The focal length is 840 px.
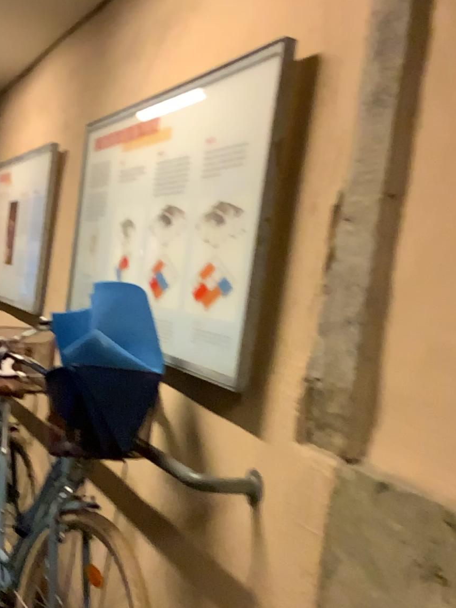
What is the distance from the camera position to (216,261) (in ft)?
7.73

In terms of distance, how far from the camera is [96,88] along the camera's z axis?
12.6 feet

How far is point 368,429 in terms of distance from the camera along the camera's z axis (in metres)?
1.80

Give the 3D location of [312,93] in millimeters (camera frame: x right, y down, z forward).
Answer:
(209, -520, 2121)

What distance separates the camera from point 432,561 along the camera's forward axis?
1509 millimetres

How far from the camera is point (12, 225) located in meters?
4.90

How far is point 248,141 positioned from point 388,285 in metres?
0.66

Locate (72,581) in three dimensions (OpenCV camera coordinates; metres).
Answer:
(-0.42, 0.75, 2.26)

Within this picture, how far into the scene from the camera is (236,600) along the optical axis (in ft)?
6.90

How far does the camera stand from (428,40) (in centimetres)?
179

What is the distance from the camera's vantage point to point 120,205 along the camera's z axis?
3211 millimetres

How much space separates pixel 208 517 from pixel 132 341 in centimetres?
53

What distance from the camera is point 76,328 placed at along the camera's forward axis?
2.30 meters

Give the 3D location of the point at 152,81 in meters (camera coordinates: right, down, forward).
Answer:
(-0.28, -0.81, 3.13)

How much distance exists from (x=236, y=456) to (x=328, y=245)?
619 millimetres

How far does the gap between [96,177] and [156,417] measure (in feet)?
4.51

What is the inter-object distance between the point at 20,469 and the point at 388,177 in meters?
1.75
